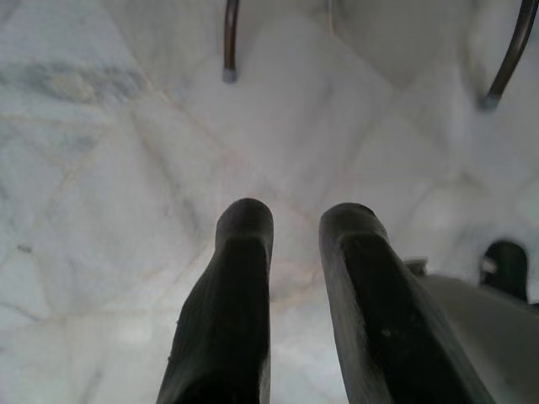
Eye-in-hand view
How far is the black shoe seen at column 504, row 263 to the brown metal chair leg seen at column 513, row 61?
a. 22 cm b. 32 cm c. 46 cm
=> b
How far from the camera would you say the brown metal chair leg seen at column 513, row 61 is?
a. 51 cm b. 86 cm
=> a
